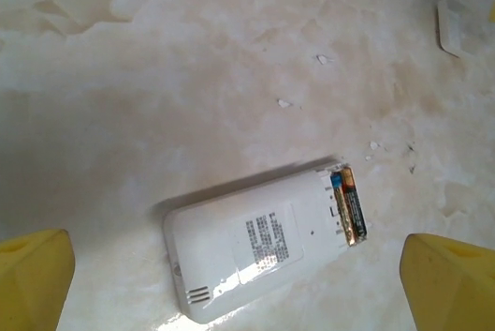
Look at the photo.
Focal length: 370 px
With only rightward moves allowed in the camera's view, which of the remote control at pixel (254, 252) or the batteries at pixel (351, 206) should be moved to close the gap between them?

the remote control

If the aim is to nudge the batteries at pixel (351, 206) so it ends up nearer the remote control at pixel (254, 252), should the gripper contact the batteries at pixel (351, 206) on its right or left side from the camera's perspective?

right

